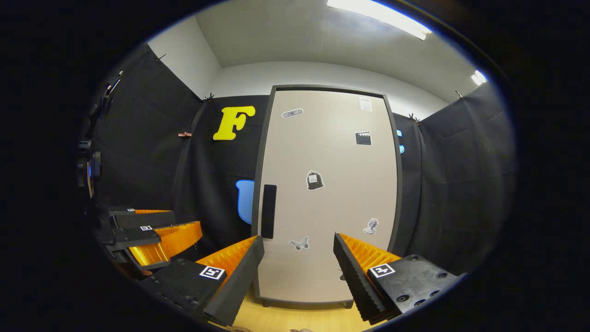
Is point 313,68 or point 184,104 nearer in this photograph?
point 184,104

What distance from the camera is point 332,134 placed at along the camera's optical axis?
0.358 metres

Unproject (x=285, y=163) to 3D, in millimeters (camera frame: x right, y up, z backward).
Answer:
(-27, 18, -359)

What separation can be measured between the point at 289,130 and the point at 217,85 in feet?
4.776

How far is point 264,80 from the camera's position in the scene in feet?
3.784

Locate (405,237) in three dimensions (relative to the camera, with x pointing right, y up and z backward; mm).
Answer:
(785, -554, -729)

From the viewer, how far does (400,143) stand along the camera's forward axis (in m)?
0.887

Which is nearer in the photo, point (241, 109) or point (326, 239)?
point (326, 239)

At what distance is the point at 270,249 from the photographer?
0.323m

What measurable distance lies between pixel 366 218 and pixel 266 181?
0.883 feet

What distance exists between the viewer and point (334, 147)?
1.153ft

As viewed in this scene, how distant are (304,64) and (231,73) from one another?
2.737 feet

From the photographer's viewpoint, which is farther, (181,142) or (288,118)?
(181,142)

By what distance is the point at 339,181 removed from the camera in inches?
13.20

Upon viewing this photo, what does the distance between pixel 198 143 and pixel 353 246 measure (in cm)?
109.9

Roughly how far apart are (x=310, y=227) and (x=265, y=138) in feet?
0.920

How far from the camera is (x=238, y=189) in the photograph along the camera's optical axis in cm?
81.3

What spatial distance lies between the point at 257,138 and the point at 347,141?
0.643 metres

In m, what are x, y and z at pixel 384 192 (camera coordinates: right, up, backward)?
(0.218, -0.063, -0.315)

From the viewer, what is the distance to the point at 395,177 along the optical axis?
316 millimetres

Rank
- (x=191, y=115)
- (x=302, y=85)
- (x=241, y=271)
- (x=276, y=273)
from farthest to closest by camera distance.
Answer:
(x=191, y=115), (x=302, y=85), (x=276, y=273), (x=241, y=271)

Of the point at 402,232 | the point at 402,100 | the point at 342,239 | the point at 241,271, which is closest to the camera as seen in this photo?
the point at 241,271

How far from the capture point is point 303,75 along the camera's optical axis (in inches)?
45.16
